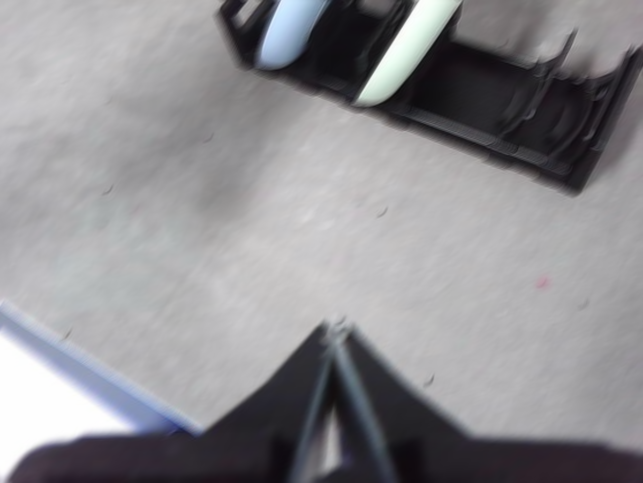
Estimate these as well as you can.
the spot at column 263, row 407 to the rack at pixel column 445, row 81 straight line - 51.7 cm
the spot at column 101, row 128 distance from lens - 61.1 cm
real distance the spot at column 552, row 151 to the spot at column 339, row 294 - 23.8 cm
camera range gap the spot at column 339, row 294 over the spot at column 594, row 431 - 8.1 cm
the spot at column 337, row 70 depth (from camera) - 56.1 cm
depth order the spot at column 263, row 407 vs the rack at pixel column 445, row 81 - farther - The rack at pixel column 445, row 81
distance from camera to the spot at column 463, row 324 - 45.3 cm
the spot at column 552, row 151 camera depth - 47.5 cm
